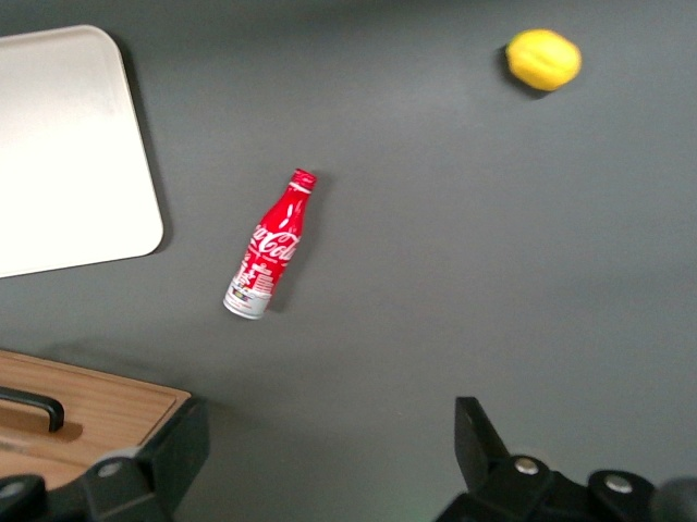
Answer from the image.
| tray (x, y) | x=65, y=151 |
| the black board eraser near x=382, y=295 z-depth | not in view |
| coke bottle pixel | x=271, y=247 |
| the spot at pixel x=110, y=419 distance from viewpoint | 47.4 cm |
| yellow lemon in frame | YES |
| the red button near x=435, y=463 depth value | not in frame |
